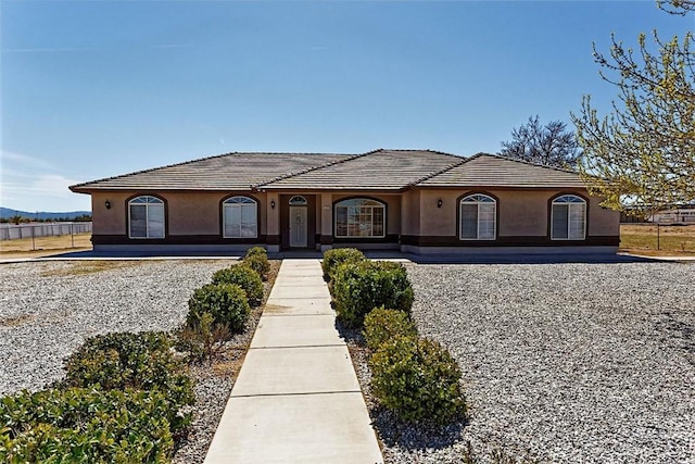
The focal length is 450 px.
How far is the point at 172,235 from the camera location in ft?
65.9

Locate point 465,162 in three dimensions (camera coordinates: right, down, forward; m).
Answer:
(5.34, -3.15, 20.61)

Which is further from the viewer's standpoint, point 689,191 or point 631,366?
point 689,191

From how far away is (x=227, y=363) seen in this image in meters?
5.57

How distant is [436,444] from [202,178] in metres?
19.2

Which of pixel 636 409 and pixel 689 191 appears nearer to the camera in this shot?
pixel 636 409

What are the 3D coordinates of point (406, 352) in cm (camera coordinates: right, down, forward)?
(57, 115, 434)

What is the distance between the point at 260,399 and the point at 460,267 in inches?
437

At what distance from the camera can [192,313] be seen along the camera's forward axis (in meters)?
6.60

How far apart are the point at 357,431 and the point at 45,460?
2.33m

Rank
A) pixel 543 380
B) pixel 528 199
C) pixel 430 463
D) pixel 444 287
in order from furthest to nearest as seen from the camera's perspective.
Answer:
pixel 528 199 > pixel 444 287 > pixel 543 380 > pixel 430 463

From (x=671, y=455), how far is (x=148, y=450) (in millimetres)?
3767

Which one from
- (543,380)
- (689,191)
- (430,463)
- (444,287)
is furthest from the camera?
(444,287)

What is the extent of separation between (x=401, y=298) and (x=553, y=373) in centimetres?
265

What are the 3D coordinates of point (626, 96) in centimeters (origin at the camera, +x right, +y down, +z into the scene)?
(518, -252, 845)

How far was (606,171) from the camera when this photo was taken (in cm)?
912

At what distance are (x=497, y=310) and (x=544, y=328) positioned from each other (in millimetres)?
1299

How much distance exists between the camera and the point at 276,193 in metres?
19.3

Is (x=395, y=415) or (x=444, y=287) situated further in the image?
(x=444, y=287)

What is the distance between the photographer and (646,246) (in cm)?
2403

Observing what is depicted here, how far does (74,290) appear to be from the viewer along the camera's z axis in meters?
10.9

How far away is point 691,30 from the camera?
7957mm

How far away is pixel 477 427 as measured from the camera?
397 centimetres
